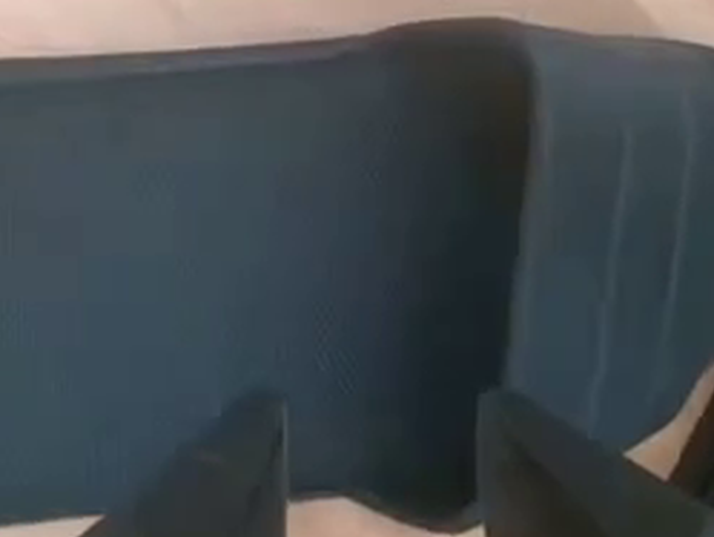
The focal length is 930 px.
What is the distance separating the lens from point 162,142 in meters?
0.15

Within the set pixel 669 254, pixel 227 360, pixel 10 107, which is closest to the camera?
pixel 10 107

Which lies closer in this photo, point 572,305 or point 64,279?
point 64,279

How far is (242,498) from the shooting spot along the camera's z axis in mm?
71

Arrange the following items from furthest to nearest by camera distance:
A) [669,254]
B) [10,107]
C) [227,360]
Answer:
[669,254]
[227,360]
[10,107]

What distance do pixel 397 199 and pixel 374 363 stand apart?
0.103 ft

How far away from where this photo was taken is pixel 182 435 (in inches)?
6.35

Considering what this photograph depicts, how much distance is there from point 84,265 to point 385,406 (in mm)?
65

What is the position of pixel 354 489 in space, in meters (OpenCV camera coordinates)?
(-0.001, 0.043, 0.184)

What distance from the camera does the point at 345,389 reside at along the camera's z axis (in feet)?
0.58

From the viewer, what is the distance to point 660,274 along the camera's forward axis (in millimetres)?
188

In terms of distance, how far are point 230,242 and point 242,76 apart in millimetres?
29

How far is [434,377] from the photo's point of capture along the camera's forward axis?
0.18 meters

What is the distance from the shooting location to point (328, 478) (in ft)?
0.59

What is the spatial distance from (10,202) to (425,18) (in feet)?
0.34

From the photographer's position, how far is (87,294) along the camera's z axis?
0.15 meters

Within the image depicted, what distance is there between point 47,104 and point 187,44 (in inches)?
1.73

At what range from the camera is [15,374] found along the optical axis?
0.14 metres

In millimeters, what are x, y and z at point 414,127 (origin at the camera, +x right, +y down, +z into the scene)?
(10, -26, 175)

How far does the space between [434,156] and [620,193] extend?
0.116 ft

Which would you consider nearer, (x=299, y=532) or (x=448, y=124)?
(x=448, y=124)

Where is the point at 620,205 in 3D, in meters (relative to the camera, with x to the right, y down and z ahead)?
(0.049, -0.012, 0.177)

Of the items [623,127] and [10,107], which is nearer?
[10,107]
